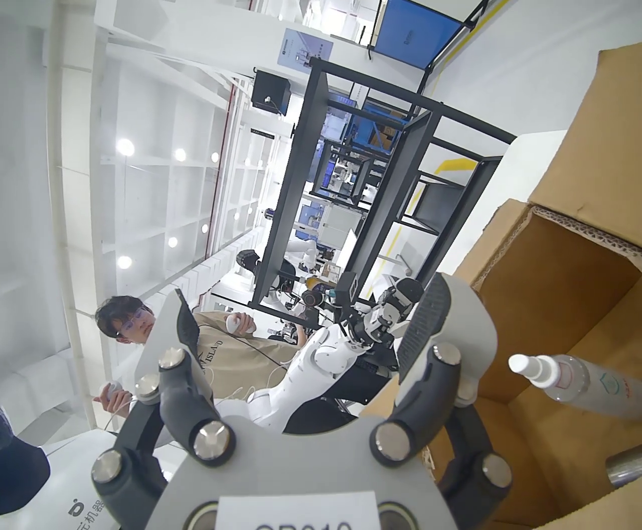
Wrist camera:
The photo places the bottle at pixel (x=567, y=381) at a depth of 17 cm.
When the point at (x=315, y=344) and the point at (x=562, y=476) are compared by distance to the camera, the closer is the point at (x=562, y=476).
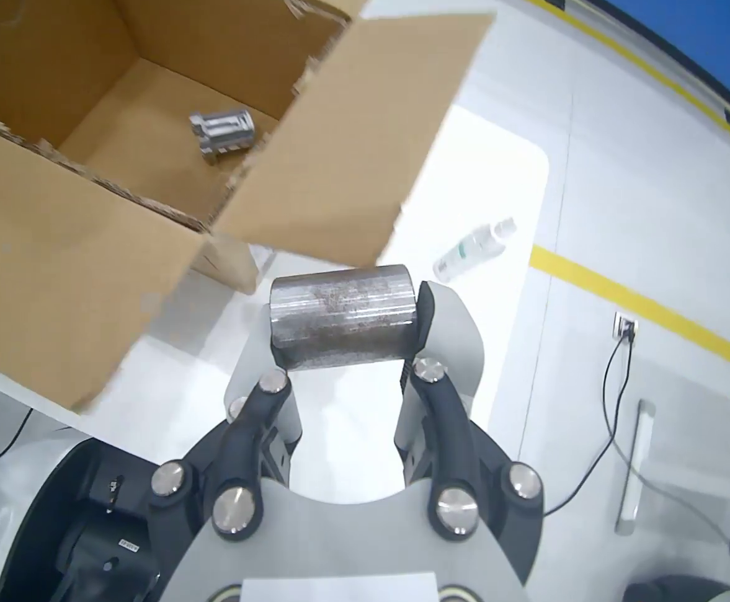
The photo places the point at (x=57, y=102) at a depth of 30 cm.
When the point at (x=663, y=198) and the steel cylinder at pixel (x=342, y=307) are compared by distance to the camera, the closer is the steel cylinder at pixel (x=342, y=307).
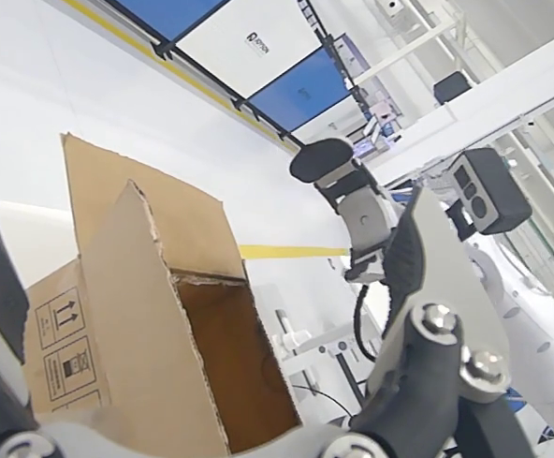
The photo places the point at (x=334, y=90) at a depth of 492 cm.
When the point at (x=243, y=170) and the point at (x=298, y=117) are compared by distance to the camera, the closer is the point at (x=243, y=170).
